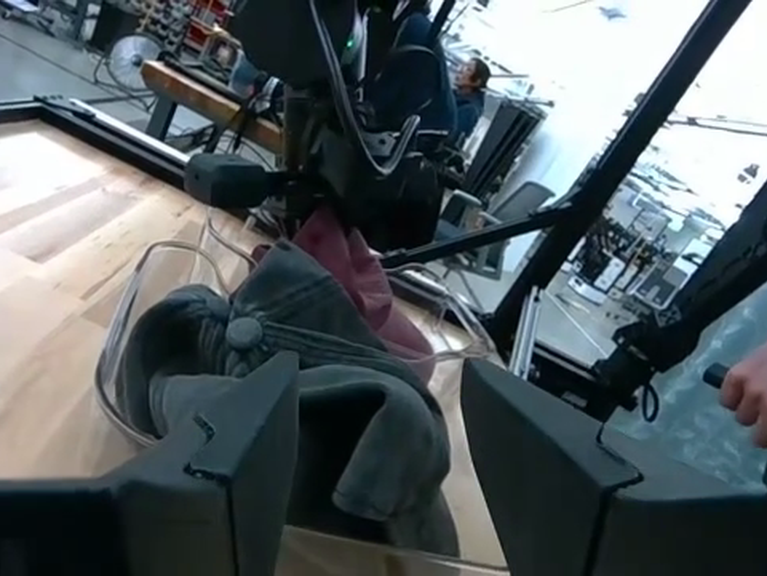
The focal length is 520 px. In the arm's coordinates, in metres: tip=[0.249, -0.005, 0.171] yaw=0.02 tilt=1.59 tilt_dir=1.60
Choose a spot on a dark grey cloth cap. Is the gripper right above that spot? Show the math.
Dark grey cloth cap: pixel (206, 336)
Spot straight below the gripper: below the image
Gap right in the image ≈ -0.049 m
Gap up in the image ≈ 0.149 m
Image right, in the arm's axes = (cos(yaw), sin(yaw)) = (cos(0.02), sin(0.02)) = (1.000, 0.020)
Image up, in the arm's axes = (-sin(yaw), cos(yaw)) = (-0.020, 1.000)
Move = gap right × image right + gap up × image up = -0.049 × (1.000, 0.020) + 0.149 × (-0.020, 1.000) = (-0.052, 0.148) m
Goal = tip + move = (0.249, -0.005) + (-0.052, 0.148) = (0.197, 0.143) m
Length of the move = √((-0.052)² + 0.148²) = 0.157 m
Lined up (within 0.02 m)? 0.157 ≥ 0.02, so no
